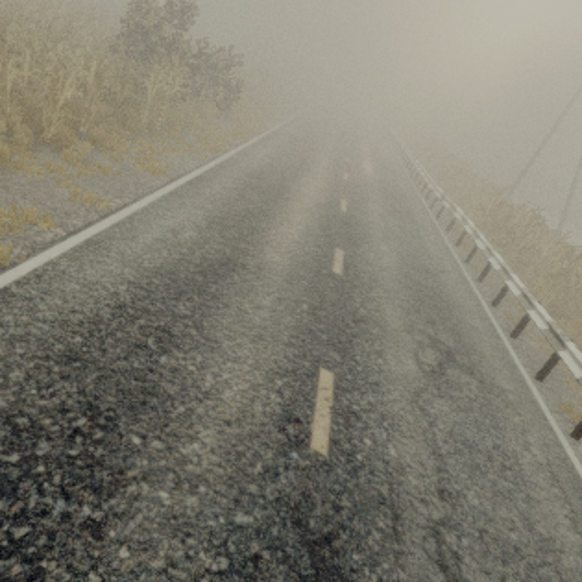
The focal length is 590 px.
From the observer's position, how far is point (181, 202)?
11.2 metres

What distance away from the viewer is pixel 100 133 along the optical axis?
12921 millimetres

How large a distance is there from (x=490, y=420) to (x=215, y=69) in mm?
20900

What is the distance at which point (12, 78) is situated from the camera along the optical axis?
37.3ft

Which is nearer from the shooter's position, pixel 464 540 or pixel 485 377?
pixel 464 540

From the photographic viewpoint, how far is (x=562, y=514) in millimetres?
6768

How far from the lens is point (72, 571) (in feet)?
10.3

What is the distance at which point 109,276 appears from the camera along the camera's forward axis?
6.98m

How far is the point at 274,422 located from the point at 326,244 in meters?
7.34

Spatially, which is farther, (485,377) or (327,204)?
(327,204)

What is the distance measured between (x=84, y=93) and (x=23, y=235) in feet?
25.5

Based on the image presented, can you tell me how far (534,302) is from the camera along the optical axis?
12.6 metres

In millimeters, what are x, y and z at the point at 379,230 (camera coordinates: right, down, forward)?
(2195, -1530, 16468)

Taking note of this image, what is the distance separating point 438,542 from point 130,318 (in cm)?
367

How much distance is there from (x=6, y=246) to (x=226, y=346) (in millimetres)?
3017

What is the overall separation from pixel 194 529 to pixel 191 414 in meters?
1.33

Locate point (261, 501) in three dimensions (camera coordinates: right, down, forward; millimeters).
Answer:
(-242, 1642, 4477)

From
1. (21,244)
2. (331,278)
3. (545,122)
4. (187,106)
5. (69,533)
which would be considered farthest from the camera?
(545,122)

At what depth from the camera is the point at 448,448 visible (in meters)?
6.82

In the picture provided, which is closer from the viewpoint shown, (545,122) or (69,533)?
(69,533)

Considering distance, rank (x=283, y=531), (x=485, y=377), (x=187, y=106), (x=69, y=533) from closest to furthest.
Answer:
(x=69, y=533), (x=283, y=531), (x=485, y=377), (x=187, y=106)

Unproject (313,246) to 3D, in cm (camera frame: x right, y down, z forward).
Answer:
(35, -82, 1200)
